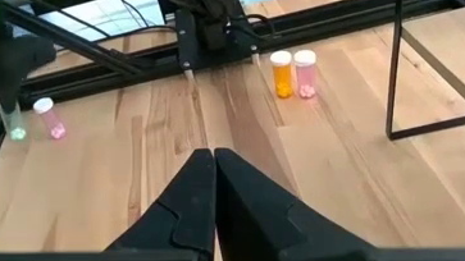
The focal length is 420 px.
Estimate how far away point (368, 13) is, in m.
0.659
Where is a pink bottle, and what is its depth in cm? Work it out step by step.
Location: (44, 106)
Endpoints: (40, 99), (58, 138)
Size in the image = √((58 − 40)² + (138 − 99)²) = 43 px
True size ≈ 6.5 cm
Depth = focal length × true size / size in the image = 420 × 6.5 / 43 = 63.5 cm
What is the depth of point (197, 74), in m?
0.654
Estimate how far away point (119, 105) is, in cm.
63.9
